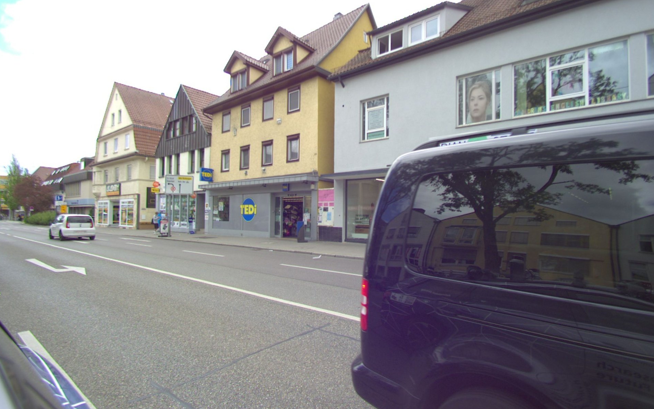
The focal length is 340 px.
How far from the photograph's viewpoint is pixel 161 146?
29.5m

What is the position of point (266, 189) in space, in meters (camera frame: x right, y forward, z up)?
(-3.63, 20.24, 0.90)

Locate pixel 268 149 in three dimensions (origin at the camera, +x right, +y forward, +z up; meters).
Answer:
(-3.59, 20.70, 3.22)

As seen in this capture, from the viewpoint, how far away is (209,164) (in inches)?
969

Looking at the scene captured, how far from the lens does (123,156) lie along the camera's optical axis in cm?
3523

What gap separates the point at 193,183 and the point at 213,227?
3.26 m

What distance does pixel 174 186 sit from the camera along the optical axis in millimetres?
22378

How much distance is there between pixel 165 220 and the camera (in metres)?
26.2

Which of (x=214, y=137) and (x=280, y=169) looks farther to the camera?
(x=214, y=137)

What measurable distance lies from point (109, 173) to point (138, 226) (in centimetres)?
969

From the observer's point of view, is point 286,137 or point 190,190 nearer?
point 286,137

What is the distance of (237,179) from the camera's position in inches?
881

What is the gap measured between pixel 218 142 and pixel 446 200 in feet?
79.5

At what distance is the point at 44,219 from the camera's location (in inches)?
1748

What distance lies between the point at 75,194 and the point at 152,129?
112 feet

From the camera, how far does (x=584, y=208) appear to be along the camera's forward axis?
1.39m

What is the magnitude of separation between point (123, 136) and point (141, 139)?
3.74 meters

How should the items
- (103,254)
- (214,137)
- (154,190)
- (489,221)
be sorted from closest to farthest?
1. (489,221)
2. (103,254)
3. (214,137)
4. (154,190)

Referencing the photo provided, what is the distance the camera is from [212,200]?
79.3 ft

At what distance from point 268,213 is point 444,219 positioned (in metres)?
19.0

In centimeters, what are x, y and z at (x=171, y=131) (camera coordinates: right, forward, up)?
(-1344, 2922, 610)

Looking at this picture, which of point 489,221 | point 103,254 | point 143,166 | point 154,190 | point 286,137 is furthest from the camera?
point 143,166

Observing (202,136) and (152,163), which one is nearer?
(202,136)
